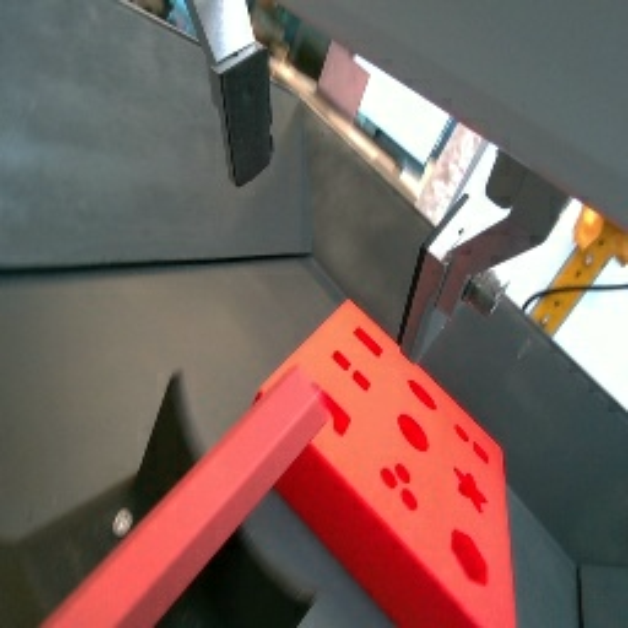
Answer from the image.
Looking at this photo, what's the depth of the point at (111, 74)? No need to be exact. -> About 38cm from the camera.
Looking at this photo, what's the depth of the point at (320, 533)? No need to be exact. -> About 30cm from the camera.
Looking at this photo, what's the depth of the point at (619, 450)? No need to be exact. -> About 46cm from the camera.
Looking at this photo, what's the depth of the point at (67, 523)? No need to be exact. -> About 21cm from the camera.
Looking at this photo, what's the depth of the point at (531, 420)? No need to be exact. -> About 51cm from the camera.
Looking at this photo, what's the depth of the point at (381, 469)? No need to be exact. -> About 31cm from the camera.
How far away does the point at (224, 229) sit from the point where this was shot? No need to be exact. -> Depth: 49cm.
